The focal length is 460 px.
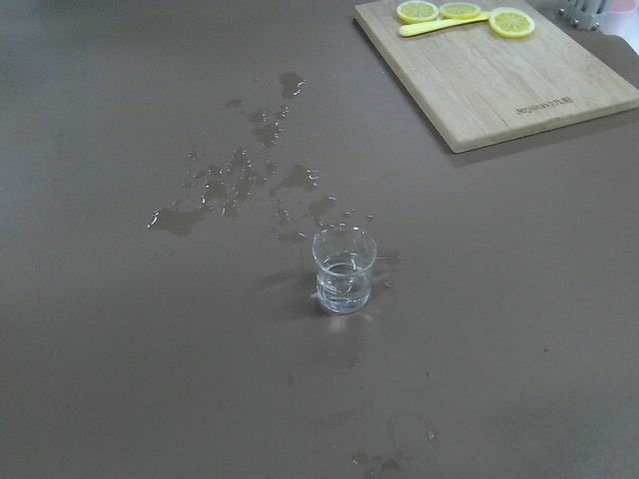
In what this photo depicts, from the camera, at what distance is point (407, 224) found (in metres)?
0.45

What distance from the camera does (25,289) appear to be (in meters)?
0.41

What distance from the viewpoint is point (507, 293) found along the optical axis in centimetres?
39.3

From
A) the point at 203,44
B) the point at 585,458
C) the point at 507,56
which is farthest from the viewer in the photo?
the point at 203,44

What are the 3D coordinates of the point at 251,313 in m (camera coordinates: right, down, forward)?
(-0.059, 0.064, 0.391)

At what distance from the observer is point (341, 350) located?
36.7 centimetres

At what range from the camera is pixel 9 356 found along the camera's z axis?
14.76 inches

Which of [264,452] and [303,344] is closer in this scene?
[264,452]

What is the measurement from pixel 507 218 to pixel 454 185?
63 millimetres

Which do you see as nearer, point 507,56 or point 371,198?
point 371,198

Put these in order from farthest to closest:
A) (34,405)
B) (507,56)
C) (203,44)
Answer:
(203,44), (507,56), (34,405)

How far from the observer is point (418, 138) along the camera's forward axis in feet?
1.71

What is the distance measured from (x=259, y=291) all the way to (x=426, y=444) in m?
0.18

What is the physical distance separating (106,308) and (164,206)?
122mm

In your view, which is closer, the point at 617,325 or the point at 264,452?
the point at 264,452

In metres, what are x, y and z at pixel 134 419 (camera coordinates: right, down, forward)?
(-0.137, 0.134, 0.340)

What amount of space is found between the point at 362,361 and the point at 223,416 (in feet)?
0.37

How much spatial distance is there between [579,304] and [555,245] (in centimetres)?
6.2

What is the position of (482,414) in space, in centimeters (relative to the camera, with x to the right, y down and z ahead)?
(11.7, 12.7, 33.2)

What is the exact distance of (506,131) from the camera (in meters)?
0.50

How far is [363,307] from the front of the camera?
391mm

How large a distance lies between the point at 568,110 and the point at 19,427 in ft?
1.96

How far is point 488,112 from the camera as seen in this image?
516mm
